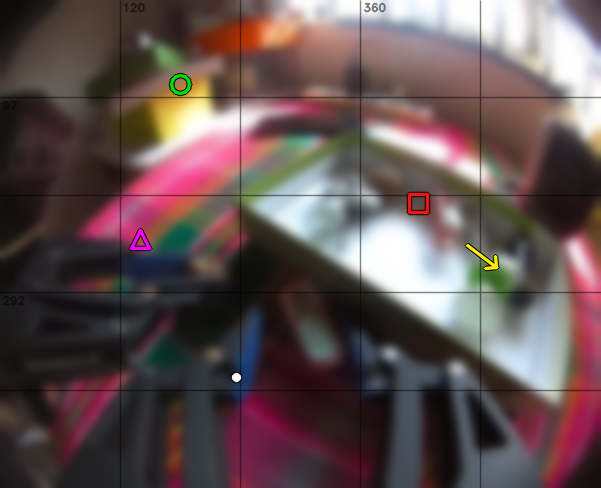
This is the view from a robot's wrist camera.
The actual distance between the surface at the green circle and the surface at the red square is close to 0.40 m.
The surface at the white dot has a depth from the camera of 0.07 m.
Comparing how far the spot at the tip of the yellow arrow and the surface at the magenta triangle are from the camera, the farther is the surface at the magenta triangle.
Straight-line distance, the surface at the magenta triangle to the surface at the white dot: 0.18 m.
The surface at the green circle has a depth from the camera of 0.28 m.
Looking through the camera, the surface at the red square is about 0.18 m away.
